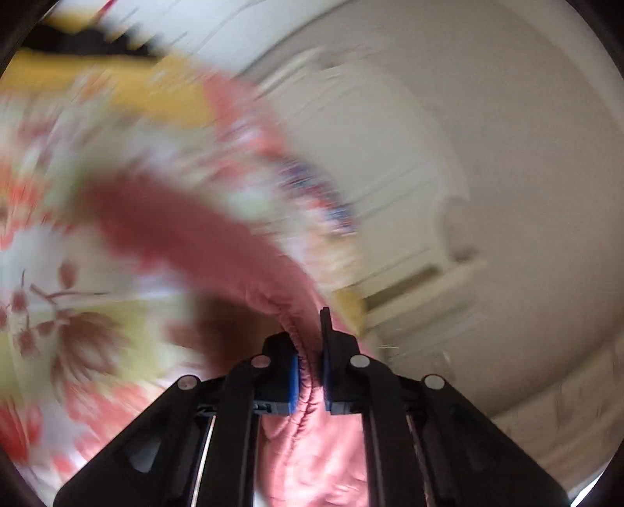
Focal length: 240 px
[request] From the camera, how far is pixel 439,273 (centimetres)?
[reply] Relative to the camera, pixel 439,273 sits at a depth of 86.1 cm.
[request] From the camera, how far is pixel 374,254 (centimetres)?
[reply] Relative to the camera, pixel 374,254 sits at a depth of 97.9 cm.
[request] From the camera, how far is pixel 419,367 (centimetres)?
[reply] Relative to the camera, pixel 419,367 sits at a depth of 92.2 cm.
